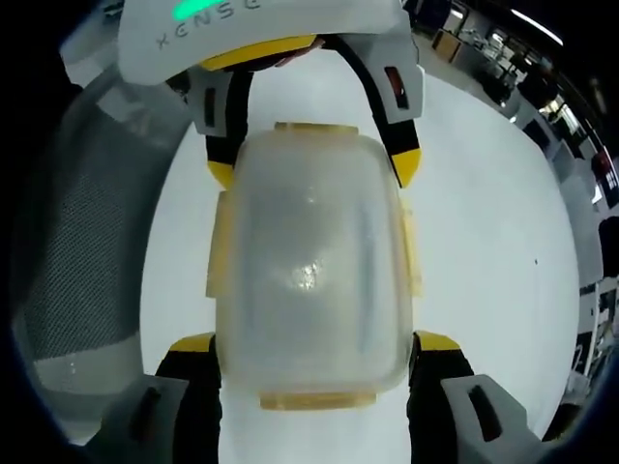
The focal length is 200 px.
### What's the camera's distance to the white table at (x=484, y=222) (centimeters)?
20.9 centimeters or so.

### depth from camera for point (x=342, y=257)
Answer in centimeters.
The depth is 10.5 centimeters.

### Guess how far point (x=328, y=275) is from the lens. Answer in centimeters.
Around 10.1 centimeters.

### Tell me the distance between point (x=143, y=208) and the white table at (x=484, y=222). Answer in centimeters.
That's roughly 44.1 centimeters.

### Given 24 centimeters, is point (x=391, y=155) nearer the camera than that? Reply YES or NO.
YES

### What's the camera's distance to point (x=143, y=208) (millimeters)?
The camera is 182 millimeters from point (x=143, y=208).

